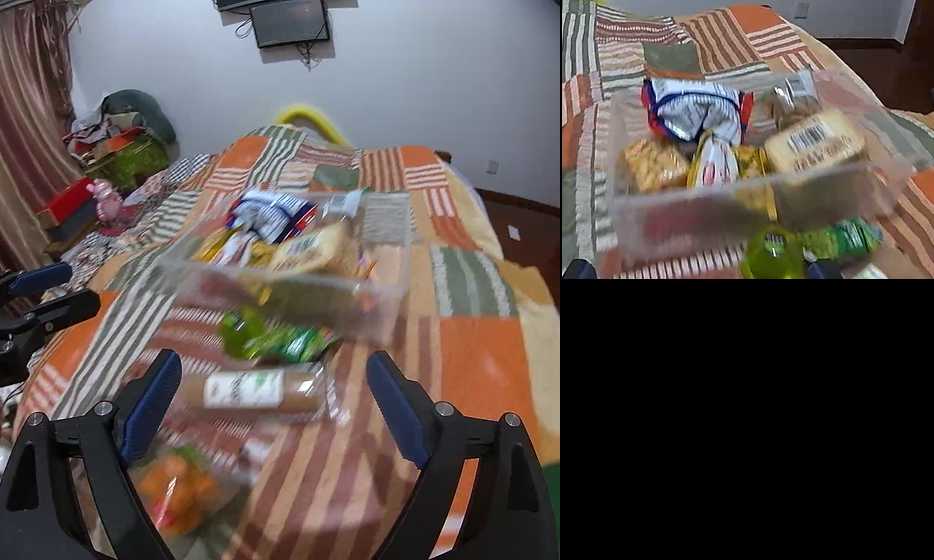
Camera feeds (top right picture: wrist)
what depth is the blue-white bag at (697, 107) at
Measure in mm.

308 mm.

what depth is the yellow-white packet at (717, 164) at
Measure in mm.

269 mm.

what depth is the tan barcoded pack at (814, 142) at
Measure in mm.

277 mm.

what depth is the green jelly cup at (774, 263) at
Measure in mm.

245 mm.

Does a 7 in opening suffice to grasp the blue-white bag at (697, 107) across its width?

Yes.

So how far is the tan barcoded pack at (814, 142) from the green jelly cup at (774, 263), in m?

0.100 m.

